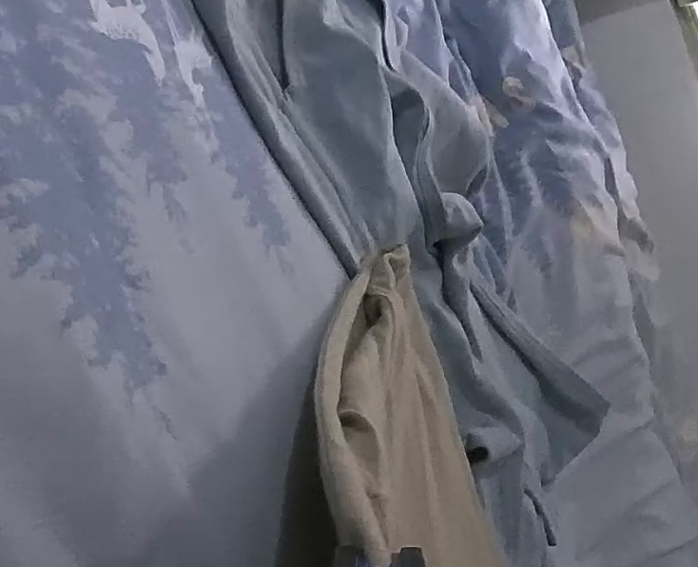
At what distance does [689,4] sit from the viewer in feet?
4.37

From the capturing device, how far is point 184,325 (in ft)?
0.79

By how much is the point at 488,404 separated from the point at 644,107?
3.506 ft

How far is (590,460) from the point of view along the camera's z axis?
1.00m

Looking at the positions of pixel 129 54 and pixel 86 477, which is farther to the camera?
pixel 129 54

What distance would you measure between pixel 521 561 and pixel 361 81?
42.6 cm

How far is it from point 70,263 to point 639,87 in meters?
1.41

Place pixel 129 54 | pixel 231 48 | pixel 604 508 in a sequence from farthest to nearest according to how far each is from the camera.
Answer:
pixel 604 508
pixel 231 48
pixel 129 54

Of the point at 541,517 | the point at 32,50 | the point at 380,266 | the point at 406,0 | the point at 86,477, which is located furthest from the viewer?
the point at 406,0

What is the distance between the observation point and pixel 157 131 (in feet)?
0.87

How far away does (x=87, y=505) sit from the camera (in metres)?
0.17

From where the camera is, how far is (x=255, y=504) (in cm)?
24.2

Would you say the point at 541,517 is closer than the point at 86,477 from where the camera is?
No

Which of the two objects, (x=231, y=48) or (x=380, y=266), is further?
(x=380, y=266)

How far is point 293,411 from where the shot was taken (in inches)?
11.51

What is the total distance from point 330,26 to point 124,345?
282mm

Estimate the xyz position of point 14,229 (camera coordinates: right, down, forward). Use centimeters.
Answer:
(-9.0, -1.7, 17.8)

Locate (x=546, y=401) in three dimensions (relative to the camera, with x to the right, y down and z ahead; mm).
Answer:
(229, 134, 796)

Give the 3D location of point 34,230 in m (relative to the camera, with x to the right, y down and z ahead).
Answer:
(-0.088, -0.017, 0.186)

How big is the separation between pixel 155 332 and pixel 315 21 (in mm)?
260

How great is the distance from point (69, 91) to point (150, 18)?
0.274ft

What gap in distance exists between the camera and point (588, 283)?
1.00 m

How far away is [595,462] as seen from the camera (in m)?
1.00
